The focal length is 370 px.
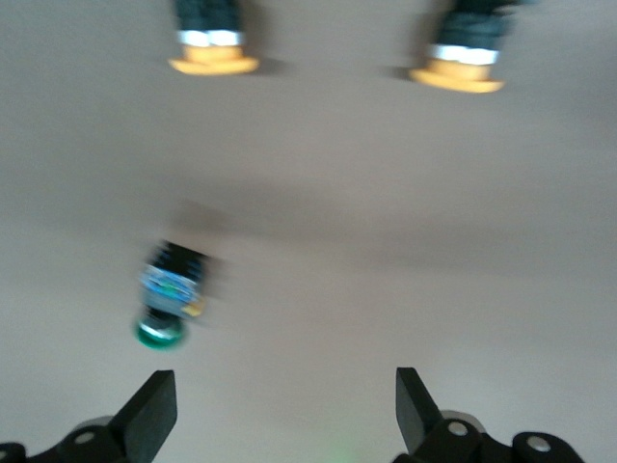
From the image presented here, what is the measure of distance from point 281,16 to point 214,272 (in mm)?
175

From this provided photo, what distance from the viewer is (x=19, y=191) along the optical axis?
0.818 feet

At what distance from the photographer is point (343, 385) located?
345 millimetres

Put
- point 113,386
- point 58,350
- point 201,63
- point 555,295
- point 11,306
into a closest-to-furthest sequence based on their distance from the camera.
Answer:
point 201,63
point 555,295
point 11,306
point 58,350
point 113,386

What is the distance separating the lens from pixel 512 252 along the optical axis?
251mm

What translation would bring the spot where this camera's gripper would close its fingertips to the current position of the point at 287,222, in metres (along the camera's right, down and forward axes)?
(-0.006, -0.071, 0.086)

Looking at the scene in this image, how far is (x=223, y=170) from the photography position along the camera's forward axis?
9.12 inches

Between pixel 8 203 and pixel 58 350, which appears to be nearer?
pixel 8 203

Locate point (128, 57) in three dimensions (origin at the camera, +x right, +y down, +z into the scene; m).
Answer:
(-0.098, -0.095, 0.198)

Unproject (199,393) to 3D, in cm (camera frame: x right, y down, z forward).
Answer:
(-11.1, 15.5, 36.7)

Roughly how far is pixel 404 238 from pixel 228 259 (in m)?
0.125

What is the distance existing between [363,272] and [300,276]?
4.6 cm

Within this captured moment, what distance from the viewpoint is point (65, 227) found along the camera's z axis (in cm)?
26.4

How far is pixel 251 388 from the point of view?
35.7cm

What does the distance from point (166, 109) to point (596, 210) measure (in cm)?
26.7

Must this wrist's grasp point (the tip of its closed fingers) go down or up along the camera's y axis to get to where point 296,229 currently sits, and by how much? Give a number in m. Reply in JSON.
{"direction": "up", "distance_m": 0.067}

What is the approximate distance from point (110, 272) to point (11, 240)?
7.3 cm

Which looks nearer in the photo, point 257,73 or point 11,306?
point 257,73

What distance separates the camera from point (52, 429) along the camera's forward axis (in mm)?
426

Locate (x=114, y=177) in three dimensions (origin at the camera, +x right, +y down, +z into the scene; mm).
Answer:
(-127, -38, 239)

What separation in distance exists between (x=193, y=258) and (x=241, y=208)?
0.177 ft

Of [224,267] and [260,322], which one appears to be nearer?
[224,267]

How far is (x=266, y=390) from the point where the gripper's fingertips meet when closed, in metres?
0.214

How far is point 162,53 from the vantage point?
197 mm

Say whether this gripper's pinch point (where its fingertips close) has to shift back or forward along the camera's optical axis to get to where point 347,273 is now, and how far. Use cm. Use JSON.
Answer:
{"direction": "forward", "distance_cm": 10.6}

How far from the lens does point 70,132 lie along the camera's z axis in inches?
8.81

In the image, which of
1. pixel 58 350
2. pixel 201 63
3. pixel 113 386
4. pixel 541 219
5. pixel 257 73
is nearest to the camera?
pixel 201 63
